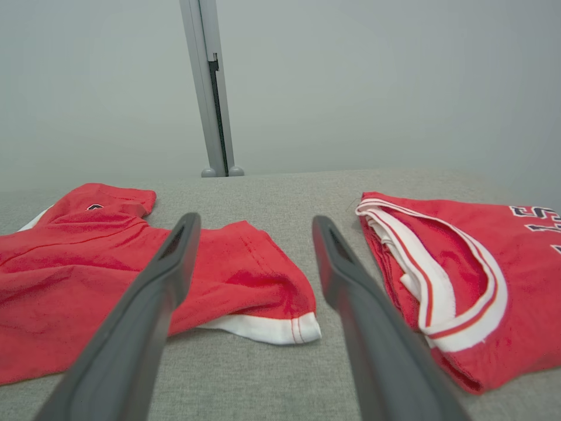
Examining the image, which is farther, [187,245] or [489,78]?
[489,78]

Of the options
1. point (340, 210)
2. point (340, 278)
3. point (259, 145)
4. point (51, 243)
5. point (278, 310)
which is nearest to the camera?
point (340, 278)

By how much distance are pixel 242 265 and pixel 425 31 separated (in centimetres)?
60.3

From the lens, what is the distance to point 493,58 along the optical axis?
1.940 ft

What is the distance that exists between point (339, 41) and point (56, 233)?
0.579m

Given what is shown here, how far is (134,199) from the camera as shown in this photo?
1.115 ft

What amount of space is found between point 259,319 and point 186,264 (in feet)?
0.422

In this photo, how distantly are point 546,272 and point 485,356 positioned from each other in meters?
0.101

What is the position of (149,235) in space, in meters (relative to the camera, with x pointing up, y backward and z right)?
(-0.022, -0.250, -0.117)

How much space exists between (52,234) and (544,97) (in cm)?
90.8

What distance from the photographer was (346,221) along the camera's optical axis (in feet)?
1.024

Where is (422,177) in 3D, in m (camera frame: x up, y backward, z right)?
(0.047, -0.417, 0.199)

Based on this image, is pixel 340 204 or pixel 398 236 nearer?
pixel 398 236

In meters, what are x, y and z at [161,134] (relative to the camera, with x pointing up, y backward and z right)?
(0.184, -0.670, -0.286)

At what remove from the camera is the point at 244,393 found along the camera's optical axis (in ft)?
0.564

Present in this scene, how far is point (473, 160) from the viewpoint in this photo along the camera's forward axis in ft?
2.358

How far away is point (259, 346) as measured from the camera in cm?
19.6

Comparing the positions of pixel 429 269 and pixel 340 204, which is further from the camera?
pixel 340 204

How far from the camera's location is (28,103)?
0.621 m

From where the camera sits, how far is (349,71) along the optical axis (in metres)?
0.603

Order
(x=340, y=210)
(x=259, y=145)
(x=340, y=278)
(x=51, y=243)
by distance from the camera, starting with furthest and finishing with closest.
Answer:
(x=259, y=145) → (x=340, y=210) → (x=51, y=243) → (x=340, y=278)

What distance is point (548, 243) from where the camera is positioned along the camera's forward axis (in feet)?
0.810

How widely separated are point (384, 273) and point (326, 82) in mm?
492
